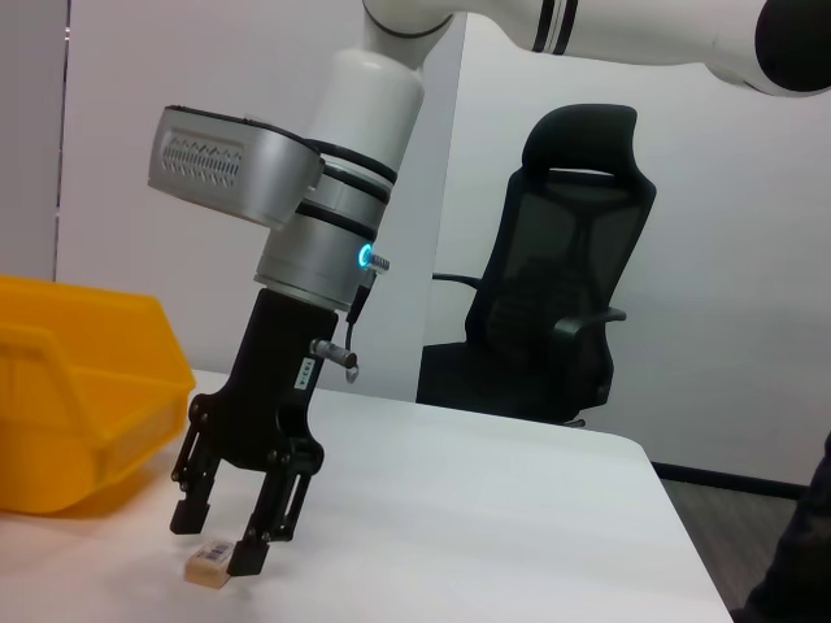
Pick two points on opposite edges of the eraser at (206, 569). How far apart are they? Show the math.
True size ≈ 2.4 cm
Endpoints: (204, 585), (212, 542)
Apparent size = sqrt((212 - 204)^2 + (585 - 542)^2) = 44 px
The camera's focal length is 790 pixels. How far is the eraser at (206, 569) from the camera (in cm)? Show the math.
Distance from the camera = focal length * true size / apparent size = 790 * 2.4 / 44 = 43.1 cm
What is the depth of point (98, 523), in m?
0.482
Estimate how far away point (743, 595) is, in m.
2.083
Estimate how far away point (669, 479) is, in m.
2.785
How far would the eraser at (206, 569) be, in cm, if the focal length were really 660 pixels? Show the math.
Distance from the camera = focal length * true size / apparent size = 660 * 2.4 / 44 = 36.0 cm
